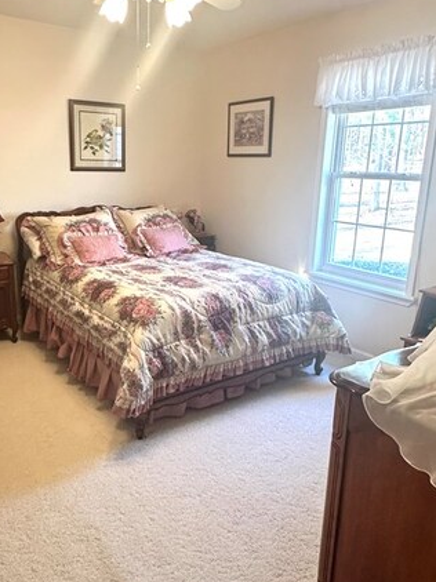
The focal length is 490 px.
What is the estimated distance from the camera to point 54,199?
13.5 ft

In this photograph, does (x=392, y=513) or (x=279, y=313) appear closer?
(x=392, y=513)

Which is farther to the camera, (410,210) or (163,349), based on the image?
(410,210)

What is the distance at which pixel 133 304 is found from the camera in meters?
2.75

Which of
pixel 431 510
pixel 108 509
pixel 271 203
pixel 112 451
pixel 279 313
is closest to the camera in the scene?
pixel 431 510

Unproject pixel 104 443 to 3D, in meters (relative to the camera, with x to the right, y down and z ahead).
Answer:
(-0.61, 0.80, 2.55)

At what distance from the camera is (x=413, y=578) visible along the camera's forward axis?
127cm

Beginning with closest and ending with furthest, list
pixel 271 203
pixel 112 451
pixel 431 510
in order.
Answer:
pixel 431 510 < pixel 112 451 < pixel 271 203

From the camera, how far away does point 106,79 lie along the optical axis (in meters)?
4.17

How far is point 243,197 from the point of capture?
14.8 ft

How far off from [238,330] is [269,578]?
4.51 ft

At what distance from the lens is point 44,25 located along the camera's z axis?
3.76m

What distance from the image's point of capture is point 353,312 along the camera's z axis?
146 inches

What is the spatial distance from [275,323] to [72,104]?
2559 mm

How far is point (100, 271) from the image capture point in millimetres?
3403

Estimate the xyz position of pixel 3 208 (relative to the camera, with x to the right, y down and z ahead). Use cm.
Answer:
(-177, -68, 387)

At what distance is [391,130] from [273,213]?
3.84ft

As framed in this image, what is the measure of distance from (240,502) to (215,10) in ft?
10.6

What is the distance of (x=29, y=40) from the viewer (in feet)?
12.2

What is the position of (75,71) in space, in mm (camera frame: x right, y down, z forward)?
(-1209, -1850, 3981)

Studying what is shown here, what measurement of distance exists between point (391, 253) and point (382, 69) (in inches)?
47.5

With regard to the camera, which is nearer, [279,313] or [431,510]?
[431,510]

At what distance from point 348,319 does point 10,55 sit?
3.30m
